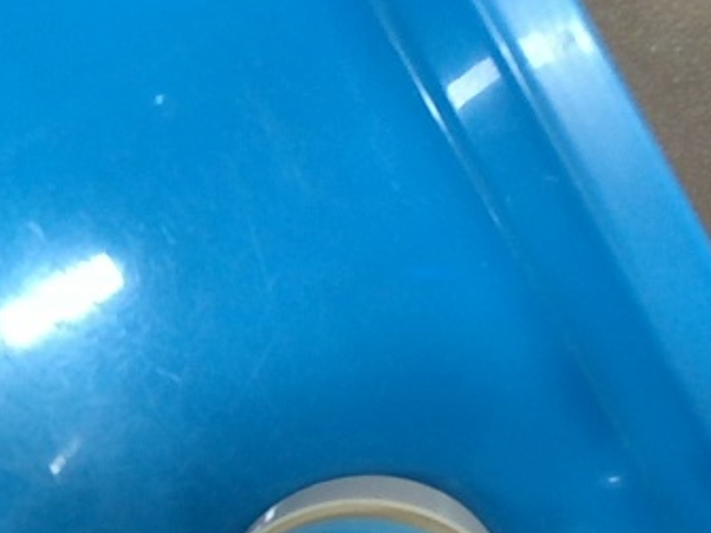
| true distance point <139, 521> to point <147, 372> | 3 cm |
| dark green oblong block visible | NO |
